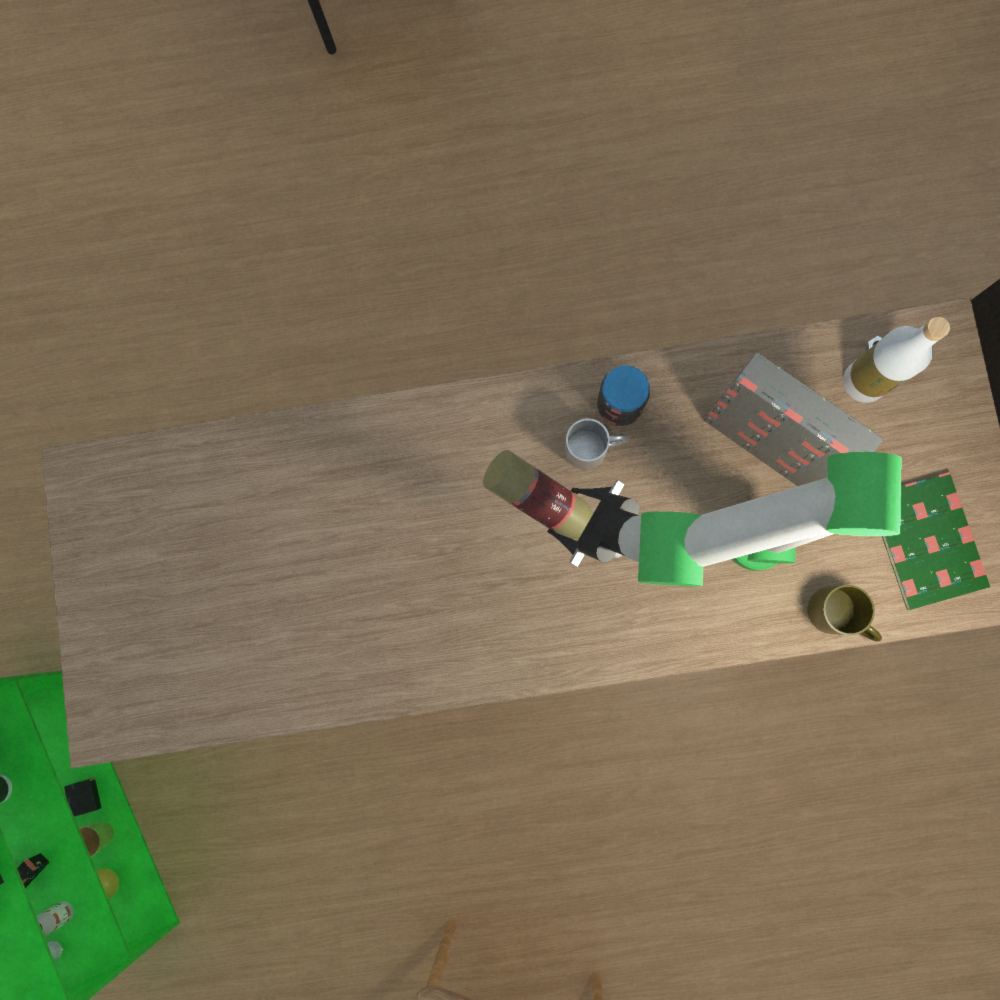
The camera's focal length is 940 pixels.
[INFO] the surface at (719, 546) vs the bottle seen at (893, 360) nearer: the surface at (719, 546)
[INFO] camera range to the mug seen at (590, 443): 161 cm
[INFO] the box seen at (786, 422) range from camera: 135 cm
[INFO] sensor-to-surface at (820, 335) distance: 162 cm
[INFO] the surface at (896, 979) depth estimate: 230 cm
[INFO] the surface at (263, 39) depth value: 269 cm
